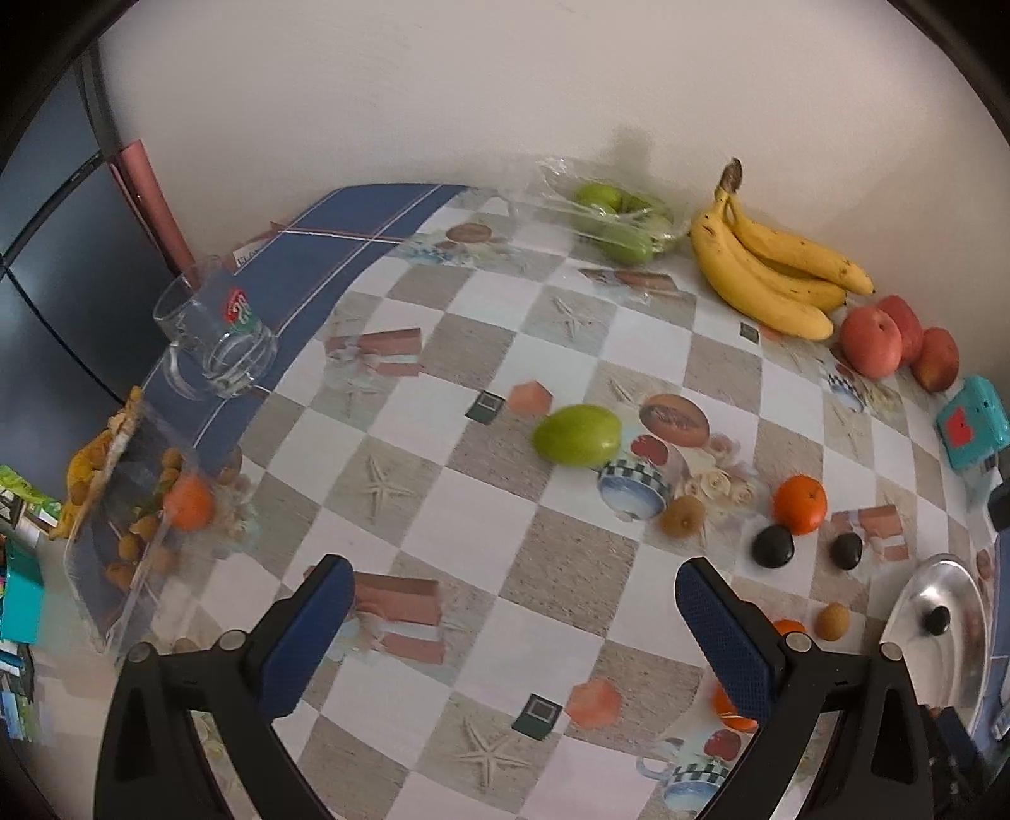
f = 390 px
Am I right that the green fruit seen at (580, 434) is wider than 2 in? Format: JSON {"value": false}
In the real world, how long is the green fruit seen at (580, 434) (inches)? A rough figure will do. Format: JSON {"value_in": 2}
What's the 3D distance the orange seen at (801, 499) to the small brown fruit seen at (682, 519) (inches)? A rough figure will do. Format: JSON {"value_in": 3}
